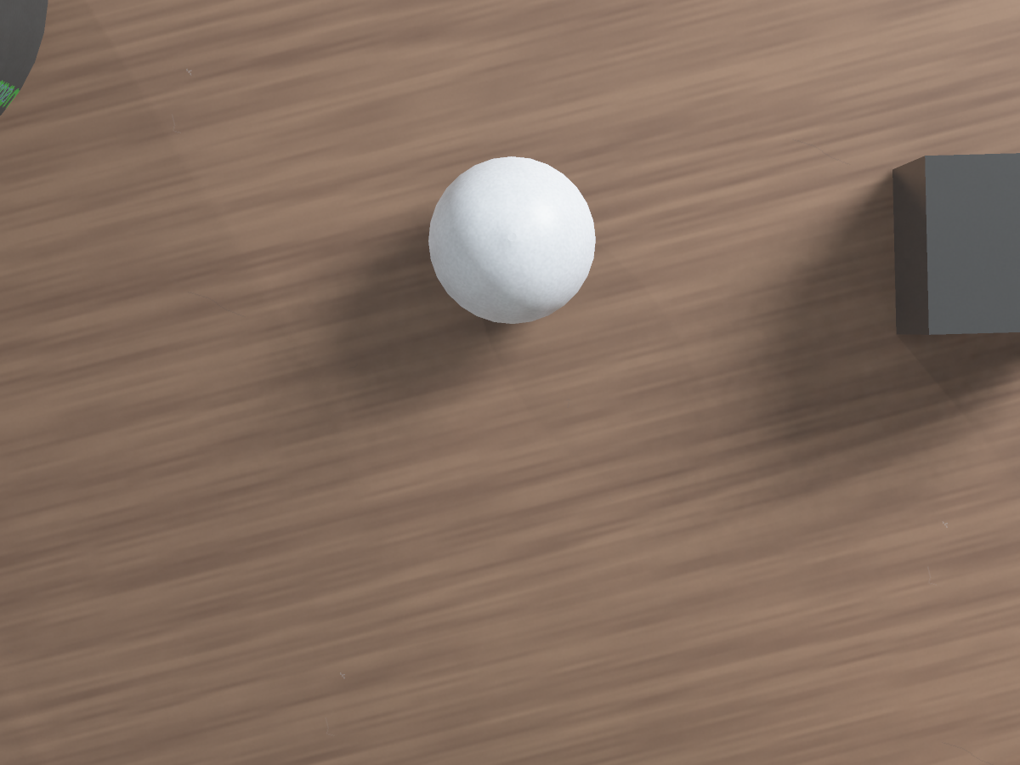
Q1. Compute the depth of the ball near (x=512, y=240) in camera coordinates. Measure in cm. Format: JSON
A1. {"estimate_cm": 48}

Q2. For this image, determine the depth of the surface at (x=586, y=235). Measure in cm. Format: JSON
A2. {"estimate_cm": 49}

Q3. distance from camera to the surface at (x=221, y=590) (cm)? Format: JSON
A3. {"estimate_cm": 53}

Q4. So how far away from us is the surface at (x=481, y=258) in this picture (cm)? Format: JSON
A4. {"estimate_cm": 49}

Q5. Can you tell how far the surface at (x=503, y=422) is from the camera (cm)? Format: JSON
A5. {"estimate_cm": 52}

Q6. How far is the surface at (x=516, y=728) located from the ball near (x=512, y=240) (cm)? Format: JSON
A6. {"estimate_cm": 13}

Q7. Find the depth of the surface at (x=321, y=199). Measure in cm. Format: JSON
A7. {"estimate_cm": 52}

